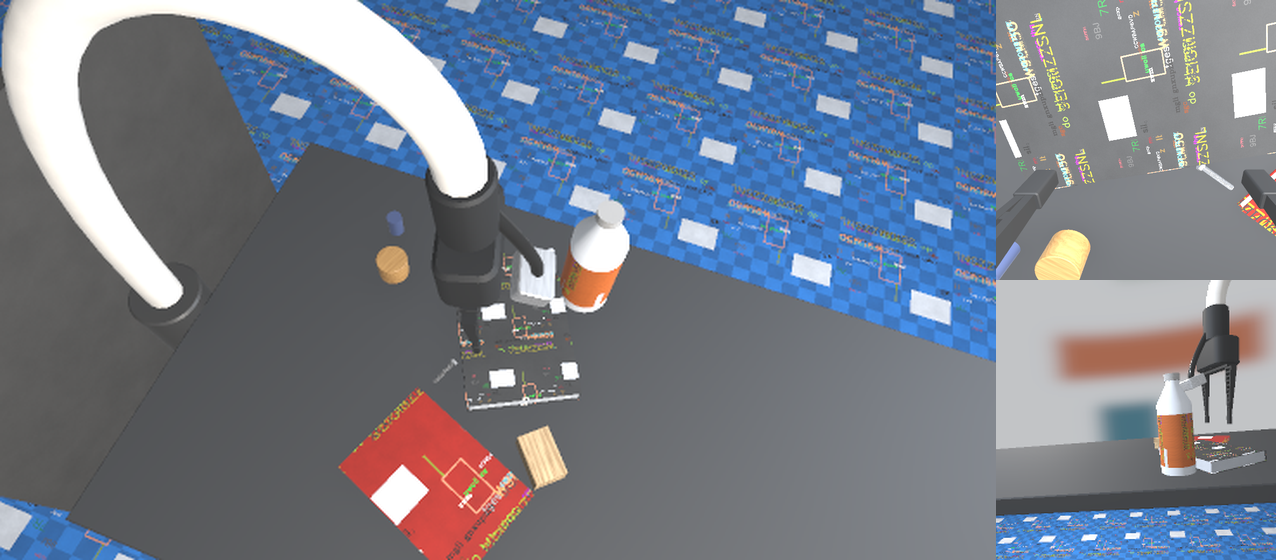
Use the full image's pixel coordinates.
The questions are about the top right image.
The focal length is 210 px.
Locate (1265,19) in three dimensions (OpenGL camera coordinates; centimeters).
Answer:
(7.5, 7.1, -11.6)

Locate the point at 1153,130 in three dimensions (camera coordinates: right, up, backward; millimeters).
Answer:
(13, 7, -144)

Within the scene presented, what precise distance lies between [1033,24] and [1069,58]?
0.028 m

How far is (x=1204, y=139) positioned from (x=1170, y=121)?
0.027 m

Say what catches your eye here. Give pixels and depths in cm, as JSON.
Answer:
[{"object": "bolt", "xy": [1215, 176], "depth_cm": 17.0}, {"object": "cylinder", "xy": [1063, 257], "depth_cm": 18.1}]

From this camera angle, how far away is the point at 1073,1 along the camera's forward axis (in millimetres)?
123

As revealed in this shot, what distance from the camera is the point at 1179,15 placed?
4.71 inches

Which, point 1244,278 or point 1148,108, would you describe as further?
point 1244,278

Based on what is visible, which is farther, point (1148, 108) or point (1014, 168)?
point (1014, 168)

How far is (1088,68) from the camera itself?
135 mm

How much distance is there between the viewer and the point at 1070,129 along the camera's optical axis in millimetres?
150

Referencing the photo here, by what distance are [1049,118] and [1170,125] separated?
0.084 m

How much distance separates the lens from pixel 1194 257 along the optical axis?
208 mm

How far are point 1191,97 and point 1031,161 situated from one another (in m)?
0.126

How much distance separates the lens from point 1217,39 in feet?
0.399

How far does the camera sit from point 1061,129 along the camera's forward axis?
15.0 centimetres

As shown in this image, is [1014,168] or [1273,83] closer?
[1273,83]

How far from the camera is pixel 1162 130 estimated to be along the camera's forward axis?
14.4cm
